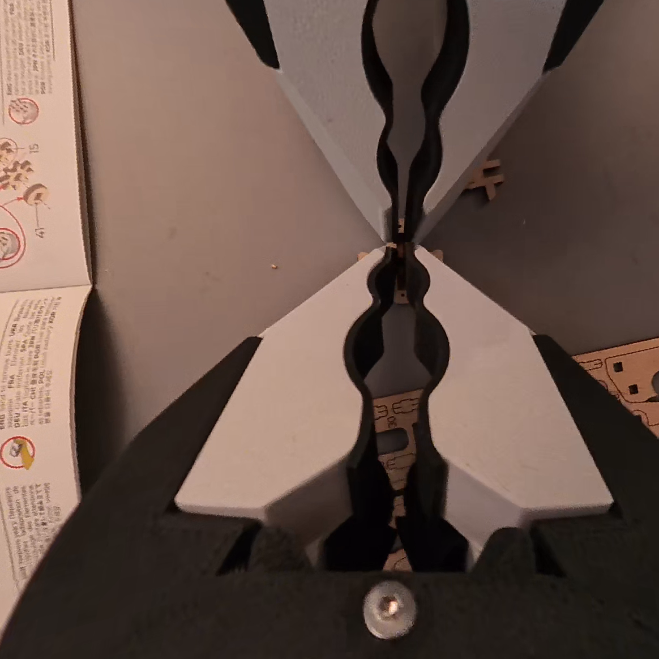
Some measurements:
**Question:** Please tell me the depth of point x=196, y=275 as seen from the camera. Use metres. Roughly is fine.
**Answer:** Approximately 0.16 m.

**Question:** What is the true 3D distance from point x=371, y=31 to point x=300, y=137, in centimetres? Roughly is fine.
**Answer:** Approximately 6 cm.

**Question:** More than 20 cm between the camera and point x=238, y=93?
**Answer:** No.

